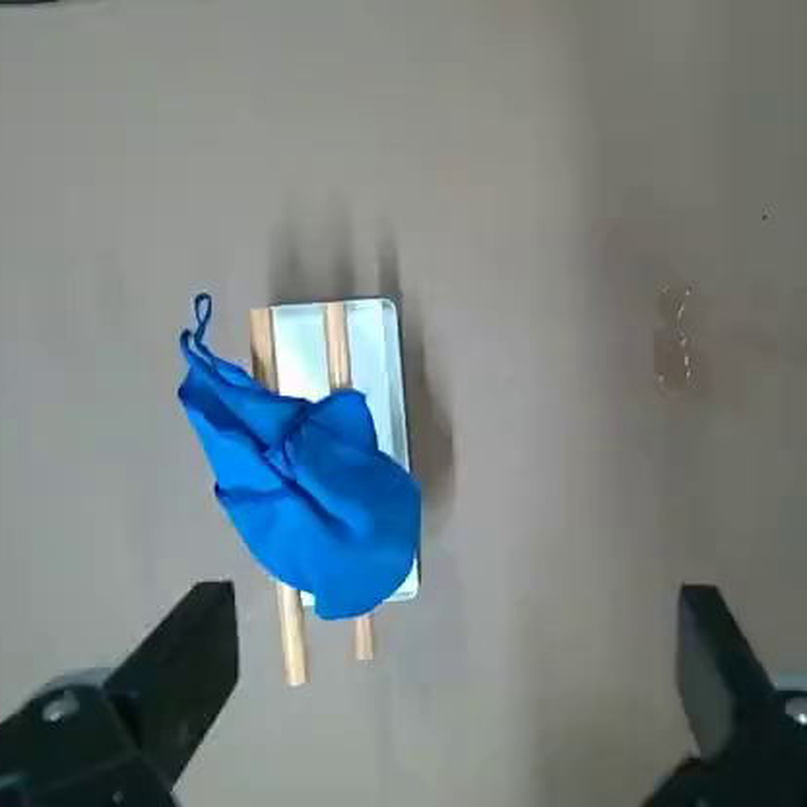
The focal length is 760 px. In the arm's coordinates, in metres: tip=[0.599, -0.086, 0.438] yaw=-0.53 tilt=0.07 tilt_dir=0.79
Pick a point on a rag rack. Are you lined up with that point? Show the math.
Rag rack: at (365, 330)
Where the gripper would land: (491, 386)
Offset right in the image ≈ -0.096 m
Offset up in the image ≈ 0.046 m
Image right, in the arm's axes = (cos(yaw), sin(yaw)) = (cos(-0.53), sin(-0.53)) = (0.863, -0.506)
Image up, in the arm's axes = (-sin(yaw), cos(yaw)) = (0.506, 0.863)
Move = offset right × image right + offset up × image up = -0.096 × (0.863, -0.506) + 0.046 × (0.506, 0.863) = (-0.060, 0.088) m
Target = tip + move = (0.599, -0.086) + (-0.060, 0.088) = (0.539, 0.002) m
Length of the move = √((-0.060)² + 0.088²) = 0.107 m
Lined up (within 0.02 m)? 0.107 ≥ 0.02, so no
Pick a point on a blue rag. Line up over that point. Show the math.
Blue rag: at (307, 489)
Where the gripper would land: (491, 386)
Offset right in the image ≈ -0.106 m
Offset up in the image ≈ -0.043 m
Image right, in the arm's axes = (cos(yaw), sin(yaw)) = (cos(-0.53), sin(-0.53)) = (0.863, -0.506)
Image up, in the arm's axes = (-sin(yaw), cos(yaw)) = (0.506, 0.863)
Move = offset right × image right + offset up × image up = -0.106 × (0.863, -0.506) + (-0.043) × (0.506, 0.863) = (-0.113, 0.017) m
Target = tip + move = (0.599, -0.086) + (-0.113, 0.017) = (0.486, -0.069) m
Length of the move = √((-0.113)² + 0.017²) = 0.114 m
Lined up before the move (within 0.02 m)? 0.114 ≥ 0.02, so no
